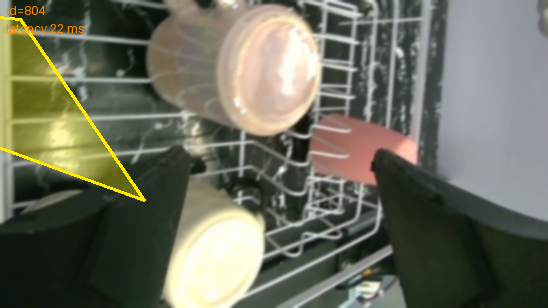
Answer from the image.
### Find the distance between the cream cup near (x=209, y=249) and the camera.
9.7 inches

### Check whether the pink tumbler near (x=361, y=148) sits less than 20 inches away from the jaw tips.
yes

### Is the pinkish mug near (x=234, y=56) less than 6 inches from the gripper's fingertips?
yes

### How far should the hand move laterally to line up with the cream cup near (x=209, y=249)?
left: 2.1 inches

